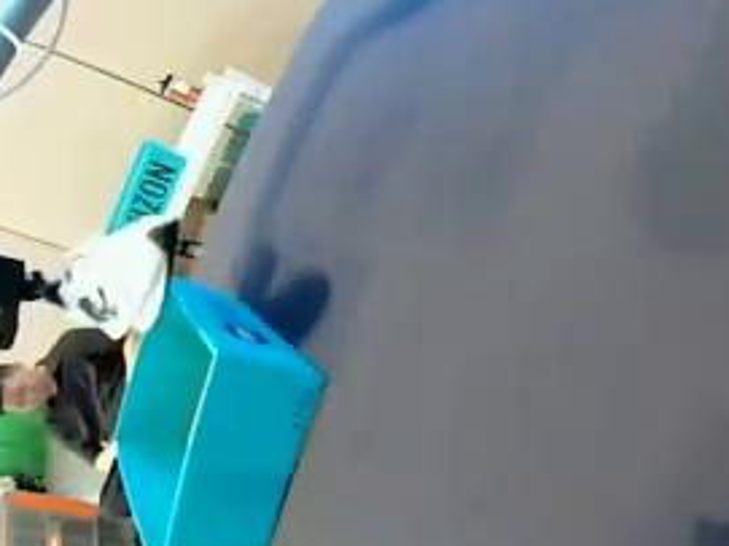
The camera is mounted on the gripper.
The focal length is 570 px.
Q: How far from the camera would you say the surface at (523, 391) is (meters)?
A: Somewhere near 0.422 m.
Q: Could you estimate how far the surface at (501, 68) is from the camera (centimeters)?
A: 58.5 cm or so.
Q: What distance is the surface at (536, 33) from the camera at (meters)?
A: 0.560 m from the camera.
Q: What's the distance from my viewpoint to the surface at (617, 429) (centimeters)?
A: Estimated at 34.7 cm.
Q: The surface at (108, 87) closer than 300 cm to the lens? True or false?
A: True.
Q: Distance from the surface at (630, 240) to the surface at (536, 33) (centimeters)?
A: About 29.5 cm apart.
